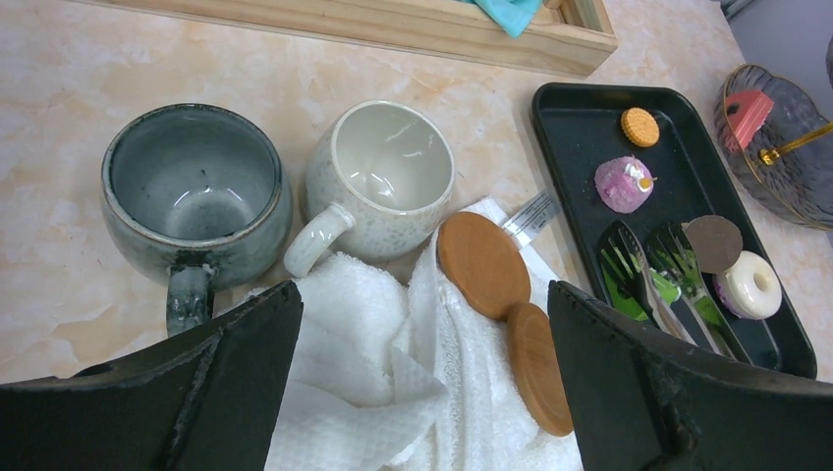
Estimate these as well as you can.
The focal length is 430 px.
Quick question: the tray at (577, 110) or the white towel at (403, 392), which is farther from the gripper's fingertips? tray
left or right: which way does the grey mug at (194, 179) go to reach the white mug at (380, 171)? right
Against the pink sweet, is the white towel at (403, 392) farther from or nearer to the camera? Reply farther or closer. closer
